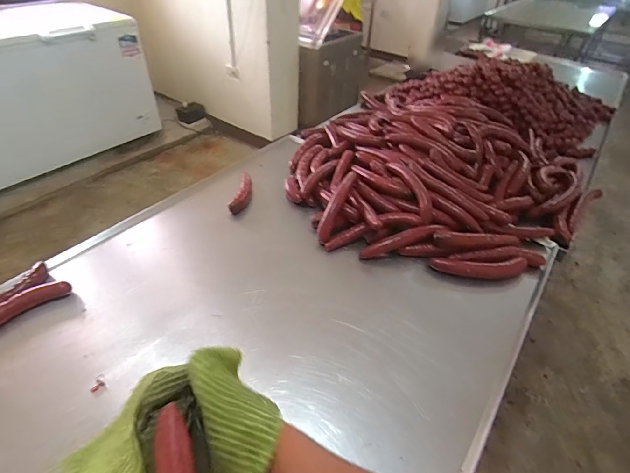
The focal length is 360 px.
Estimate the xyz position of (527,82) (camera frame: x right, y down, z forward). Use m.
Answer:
(0.960, -0.698, 1.643)

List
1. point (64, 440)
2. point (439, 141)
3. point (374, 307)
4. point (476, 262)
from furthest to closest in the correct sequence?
1. point (439, 141)
2. point (476, 262)
3. point (374, 307)
4. point (64, 440)

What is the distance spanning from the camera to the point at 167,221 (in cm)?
118.7

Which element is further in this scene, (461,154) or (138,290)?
(461,154)

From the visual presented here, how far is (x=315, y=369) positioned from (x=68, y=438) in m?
0.489

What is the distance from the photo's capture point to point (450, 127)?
133.0 cm

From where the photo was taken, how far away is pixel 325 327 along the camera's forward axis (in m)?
0.919

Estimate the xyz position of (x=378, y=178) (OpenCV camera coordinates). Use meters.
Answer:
(0.211, -0.192, 1.200)

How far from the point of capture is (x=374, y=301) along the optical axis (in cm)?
95.0

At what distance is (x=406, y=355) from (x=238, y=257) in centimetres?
53.6

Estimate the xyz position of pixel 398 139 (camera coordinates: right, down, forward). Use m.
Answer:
(0.317, -0.367, 1.375)

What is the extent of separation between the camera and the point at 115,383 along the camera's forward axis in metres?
0.750

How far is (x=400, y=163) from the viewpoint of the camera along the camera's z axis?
4.078ft

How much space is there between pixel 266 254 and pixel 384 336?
418mm

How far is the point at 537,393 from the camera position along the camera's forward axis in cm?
176.1

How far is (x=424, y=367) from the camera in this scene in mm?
843

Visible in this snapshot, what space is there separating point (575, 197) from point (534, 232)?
25.1cm

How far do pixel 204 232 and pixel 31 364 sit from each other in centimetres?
52.9

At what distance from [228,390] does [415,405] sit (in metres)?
0.490

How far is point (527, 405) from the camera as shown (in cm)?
167.4

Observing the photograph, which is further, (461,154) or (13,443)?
(461,154)

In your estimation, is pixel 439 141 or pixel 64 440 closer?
pixel 64 440

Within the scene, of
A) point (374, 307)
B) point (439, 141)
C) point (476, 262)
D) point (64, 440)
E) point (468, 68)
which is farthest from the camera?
point (468, 68)
